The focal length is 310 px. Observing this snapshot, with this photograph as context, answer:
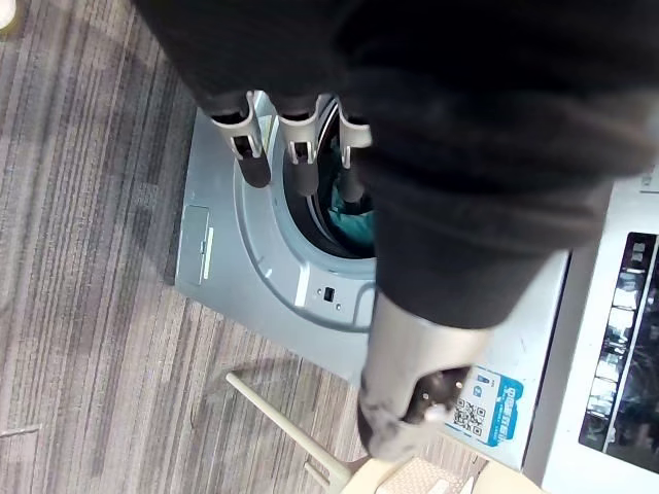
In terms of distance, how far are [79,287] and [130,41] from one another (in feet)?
1.370

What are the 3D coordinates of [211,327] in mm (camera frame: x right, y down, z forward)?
(-286, 163, 707)

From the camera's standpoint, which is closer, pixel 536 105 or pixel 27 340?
pixel 536 105

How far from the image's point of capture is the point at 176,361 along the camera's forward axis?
66.2 centimetres

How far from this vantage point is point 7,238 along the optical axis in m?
0.449

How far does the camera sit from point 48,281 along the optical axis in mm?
490

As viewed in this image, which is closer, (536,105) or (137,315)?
(536,105)

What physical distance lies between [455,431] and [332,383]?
33.40 inches

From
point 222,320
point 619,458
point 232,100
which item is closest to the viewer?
point 232,100

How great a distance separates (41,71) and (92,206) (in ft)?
0.657

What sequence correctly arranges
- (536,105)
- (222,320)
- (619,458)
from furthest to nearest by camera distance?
(222,320) > (619,458) > (536,105)

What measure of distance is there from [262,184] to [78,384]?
0.610 metres

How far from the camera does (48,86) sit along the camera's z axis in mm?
456

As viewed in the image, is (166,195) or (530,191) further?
(166,195)

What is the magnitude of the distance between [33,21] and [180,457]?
847mm

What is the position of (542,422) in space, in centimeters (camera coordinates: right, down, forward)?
(14.1, 11.5, 21.5)

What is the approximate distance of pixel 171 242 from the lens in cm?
60.6

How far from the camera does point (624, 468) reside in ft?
0.607

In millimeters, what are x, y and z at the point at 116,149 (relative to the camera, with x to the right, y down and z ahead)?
(-371, -178, 525)

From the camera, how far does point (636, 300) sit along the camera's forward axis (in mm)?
188

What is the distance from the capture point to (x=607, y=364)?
7.70 inches

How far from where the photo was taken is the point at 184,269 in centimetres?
57.6

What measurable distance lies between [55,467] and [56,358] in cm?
20.4
